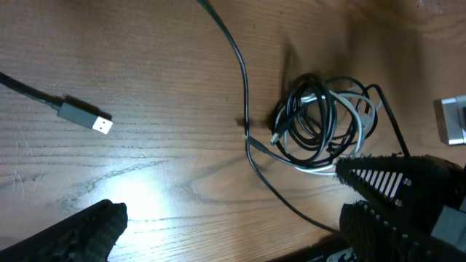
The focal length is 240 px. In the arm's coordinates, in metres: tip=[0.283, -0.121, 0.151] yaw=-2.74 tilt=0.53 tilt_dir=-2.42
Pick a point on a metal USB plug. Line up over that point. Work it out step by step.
Metal USB plug: pixel (86, 116)
Where the gripper would land: (152, 122)
Offset right in the picture ≈ -0.055 m
Offset up in the picture ≈ 0.014 m
Picture right, in the arm's axes = (cos(yaw), sin(yaw)) = (cos(-2.74), sin(-2.74)) = (-0.920, -0.391)
Picture up, in the arm's axes = (-sin(yaw), cos(yaw)) = (0.391, -0.920)
Move = offset right × picture right + offset up × picture up = -0.055 × (-0.920, -0.391) + 0.014 × (0.391, -0.920) = (0.056, 0.009) m
Target = tip + move = (0.283, -0.121) + (0.056, 0.009) = (0.339, -0.112) m
Length of the move = √(0.056² + 0.009²) = 0.057 m
Lined up already (within 0.02 m)? 0.057 ≥ 0.02, so no
